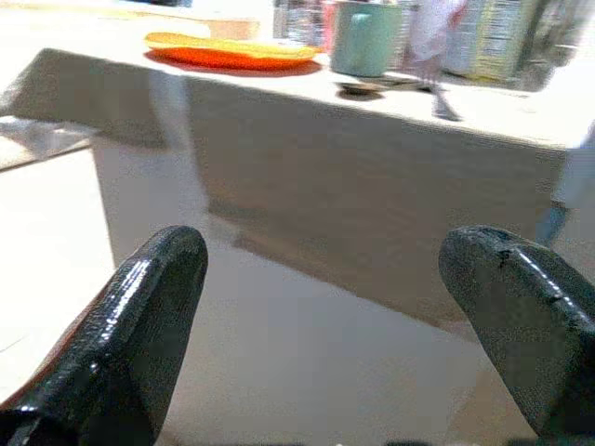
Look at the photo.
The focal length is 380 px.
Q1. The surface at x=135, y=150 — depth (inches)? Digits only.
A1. 17.0

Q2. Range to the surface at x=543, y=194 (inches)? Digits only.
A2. 9.6

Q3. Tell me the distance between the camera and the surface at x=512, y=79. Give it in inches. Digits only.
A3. 20.7

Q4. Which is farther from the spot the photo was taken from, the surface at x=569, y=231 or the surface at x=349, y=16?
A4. surface at x=349, y=16

